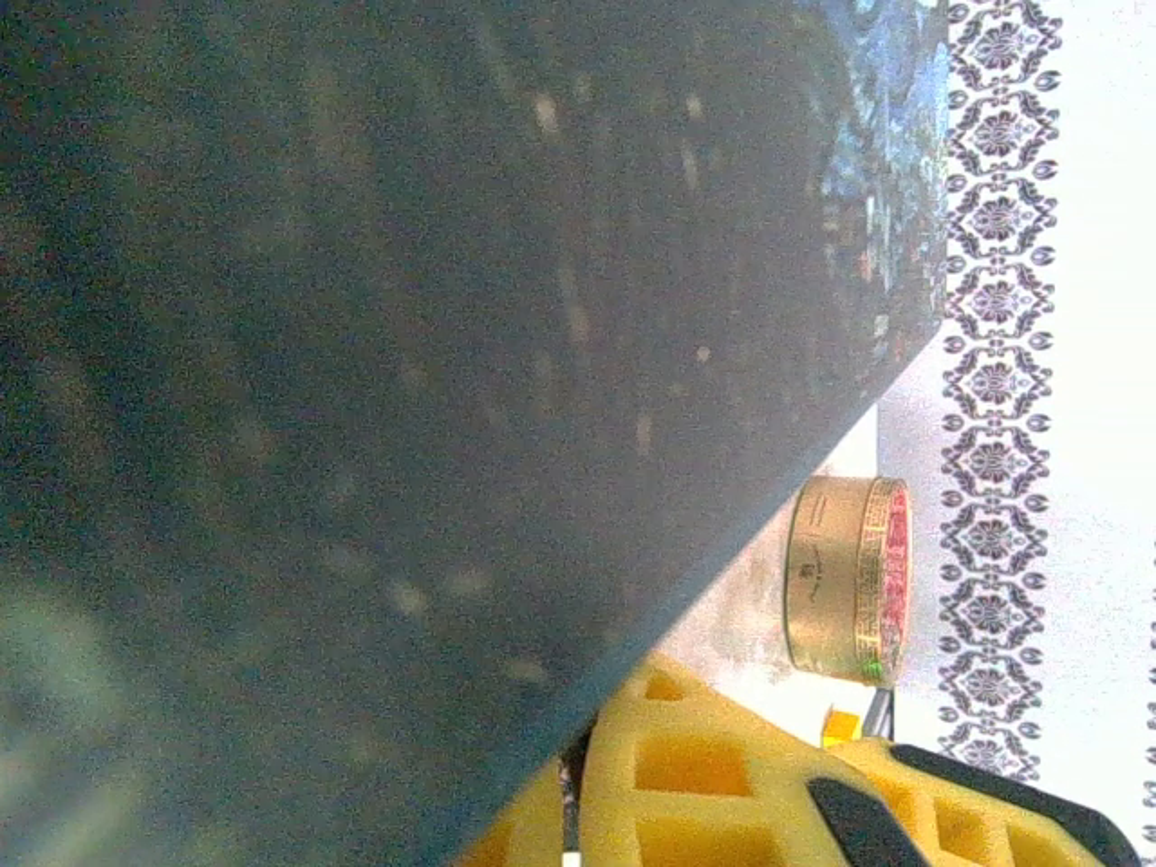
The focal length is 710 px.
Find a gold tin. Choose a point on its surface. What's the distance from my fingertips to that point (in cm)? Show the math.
Where the fingertips would meet: at (572, 698), depth ≈ 9.4 cm
Gold tin: at (849, 578), depth ≈ 29.9 cm
Ahead = object depth − fingertip depth = 29.9 − 9.4 = 20.5 cm
Right of the fingertips ≈ 11.9 cm
Down from the fingertips ≈ 2.5 cm
Distance = √(ahead² + right² + down²) = √(20.5² + 11.9² + 2.5²) = 23.8 cm
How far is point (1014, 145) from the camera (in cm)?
50.1
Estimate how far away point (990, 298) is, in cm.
52.0
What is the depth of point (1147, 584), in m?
0.490
